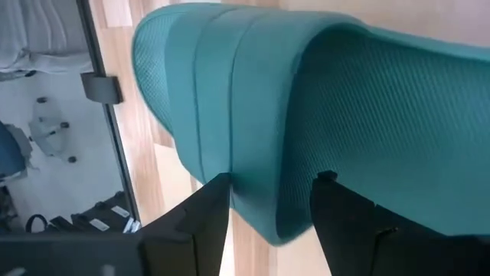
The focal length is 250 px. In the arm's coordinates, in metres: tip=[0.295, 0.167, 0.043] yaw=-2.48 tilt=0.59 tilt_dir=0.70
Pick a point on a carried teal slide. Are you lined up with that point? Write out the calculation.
Carried teal slide: pixel (289, 94)
Where the gripper would land: (268, 181)
Error right in the picture ≈ 0.012 m
Error up in the picture ≈ 0.041 m
Picture right, in the arm's axes = (cos(yaw), sin(yaw)) = (cos(-2.48), sin(-2.48)) = (-0.789, -0.614)
Picture up, in the arm's axes = (-sin(yaw), cos(yaw)) = (0.614, -0.789)
Move = error right × picture right + error up × picture up = 0.012 × (-0.789, -0.614) + 0.041 × (0.614, -0.789) = (0.016, -0.040) m
Target = tip + move = (0.295, 0.167) + (0.016, -0.040) = (0.311, 0.127) m
Distance to move = √(0.016² + (-0.040)²) = 0.043 m
Lined up (within 0.02 m)? 0.043 ≥ 0.02, so no
